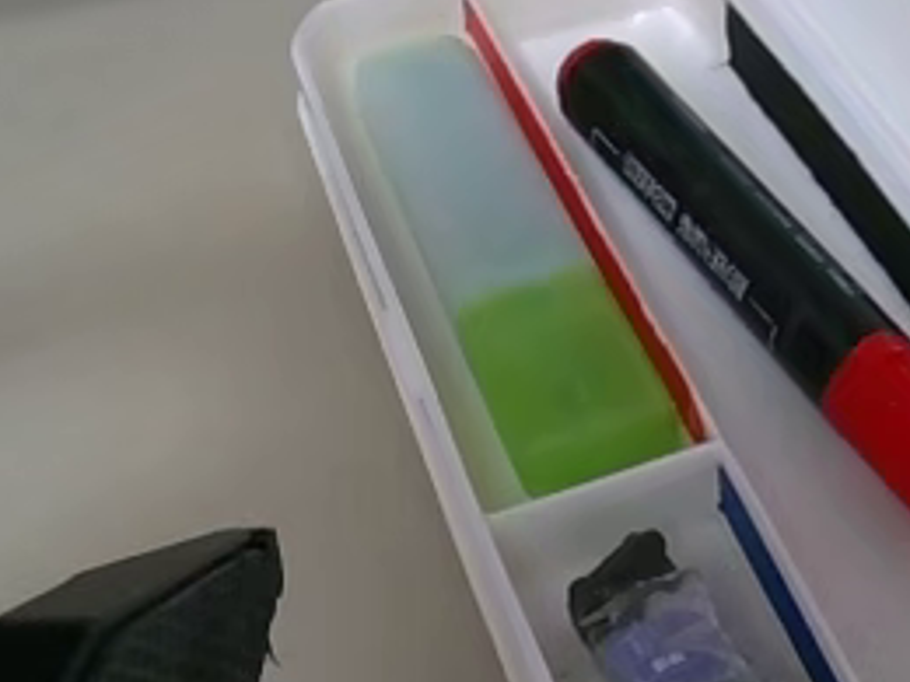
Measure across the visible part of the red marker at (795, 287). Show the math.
Actual size ≈ 1.7 cm
Edges: (752, 327), (829, 256)
Size in the image = √((829 − 752)² + (327 − 256)²) = 105 px
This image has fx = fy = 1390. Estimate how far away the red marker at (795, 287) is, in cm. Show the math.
Depth = focal length × actual size ÷ size in the image = 1390 × 1.7 ÷ 105 = 22.5 cm
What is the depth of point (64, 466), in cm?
22.5
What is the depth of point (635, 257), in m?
0.25
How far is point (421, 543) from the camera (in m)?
0.21
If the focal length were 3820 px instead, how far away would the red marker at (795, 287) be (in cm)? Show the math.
Depth = focal length × actual size ÷ size in the image = 3820 × 1.7 ÷ 105 = 61.8 cm
